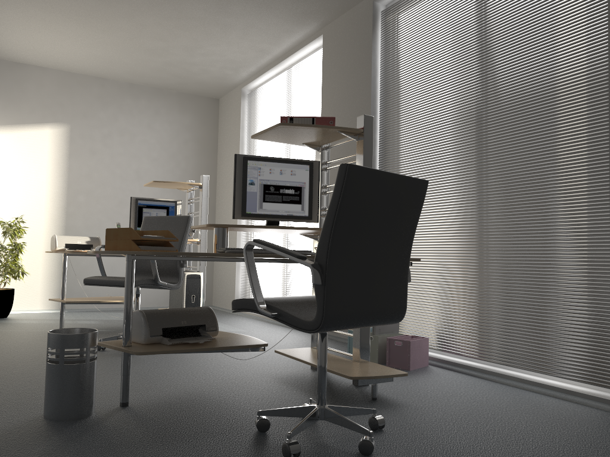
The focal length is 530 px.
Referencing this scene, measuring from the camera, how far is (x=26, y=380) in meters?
2.95

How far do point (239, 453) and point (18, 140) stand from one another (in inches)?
225

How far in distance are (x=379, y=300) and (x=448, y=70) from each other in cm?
237

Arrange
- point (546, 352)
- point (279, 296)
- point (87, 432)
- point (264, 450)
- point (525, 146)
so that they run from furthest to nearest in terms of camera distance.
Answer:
point (279, 296) → point (525, 146) → point (546, 352) → point (87, 432) → point (264, 450)

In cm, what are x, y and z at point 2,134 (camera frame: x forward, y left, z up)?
(622, 357, 111)

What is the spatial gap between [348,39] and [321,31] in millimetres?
541

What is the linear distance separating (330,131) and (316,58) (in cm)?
266

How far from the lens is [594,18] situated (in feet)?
9.39

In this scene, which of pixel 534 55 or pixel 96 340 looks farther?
pixel 534 55

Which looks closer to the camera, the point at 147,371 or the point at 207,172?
the point at 147,371

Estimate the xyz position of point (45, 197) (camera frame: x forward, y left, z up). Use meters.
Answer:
(6.43, 3.16, 0.37)

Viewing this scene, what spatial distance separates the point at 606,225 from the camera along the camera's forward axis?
9.03ft

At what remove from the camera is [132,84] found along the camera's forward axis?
7.00m

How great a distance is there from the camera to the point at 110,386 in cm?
286

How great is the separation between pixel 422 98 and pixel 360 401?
2374 millimetres

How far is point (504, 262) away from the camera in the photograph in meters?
3.29

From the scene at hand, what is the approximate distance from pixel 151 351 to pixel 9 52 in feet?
17.0

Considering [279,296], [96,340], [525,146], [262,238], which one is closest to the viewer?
[96,340]

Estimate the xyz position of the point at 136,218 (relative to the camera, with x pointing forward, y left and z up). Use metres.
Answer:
(5.39, 1.72, 0.11)

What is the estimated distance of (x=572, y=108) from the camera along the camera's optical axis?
2.95m

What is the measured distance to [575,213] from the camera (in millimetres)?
2903

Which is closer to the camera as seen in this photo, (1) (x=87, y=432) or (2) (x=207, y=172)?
(1) (x=87, y=432)

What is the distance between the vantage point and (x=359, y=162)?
3092mm
